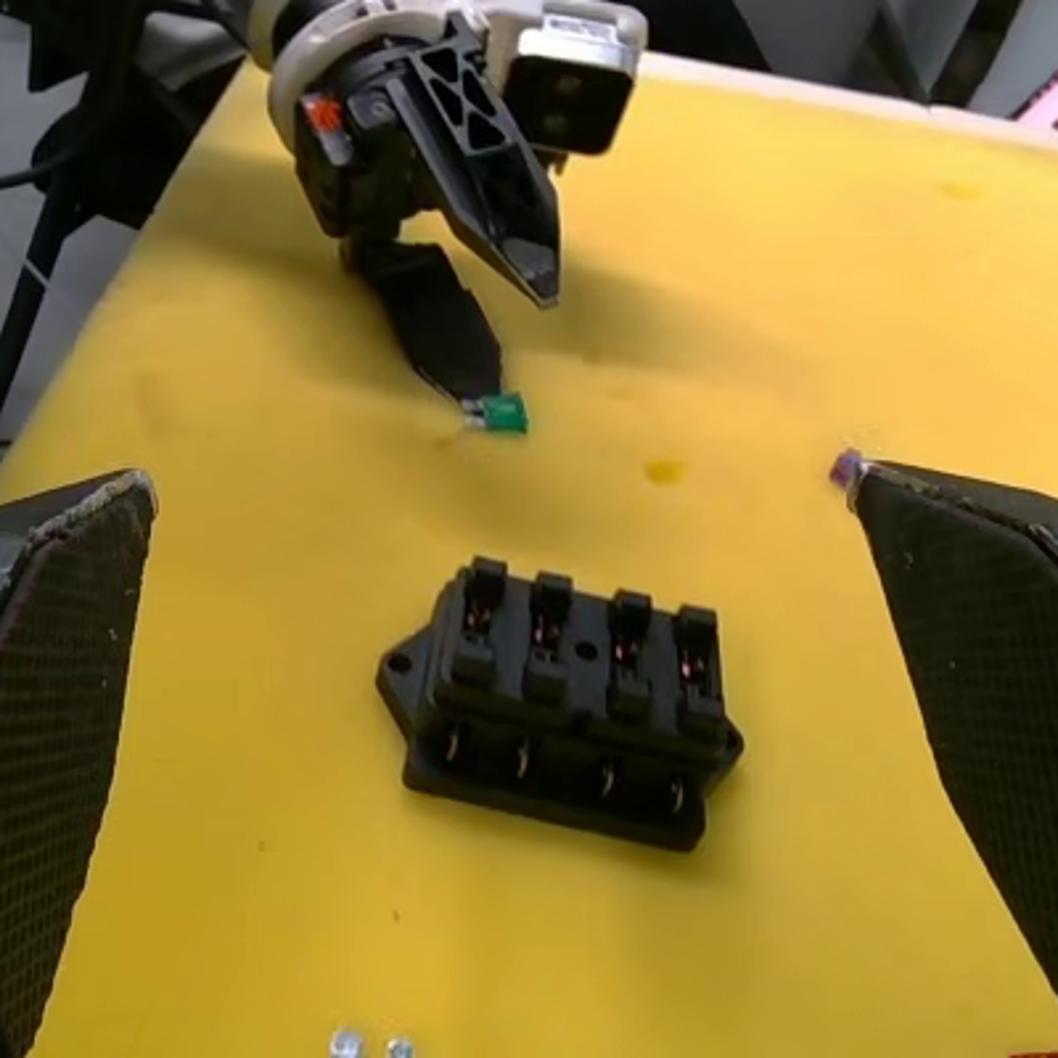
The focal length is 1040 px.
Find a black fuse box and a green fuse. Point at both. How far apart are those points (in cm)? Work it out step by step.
Black fuse box: at (554, 702), depth: about 21.1 cm
Green fuse: at (501, 411), depth: about 32.1 cm
Gap across the image: about 6.0 cm
Depth gap = 32.1 - 21.1 = 11.0 cm
Total distance = sqrt(gap across the image^2 + depth gap^2) = sqrt(6.0^2 + 11.0^2) = 12.5 cm
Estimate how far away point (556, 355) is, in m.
0.350
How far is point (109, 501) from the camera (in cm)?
9.1
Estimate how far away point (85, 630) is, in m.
0.083
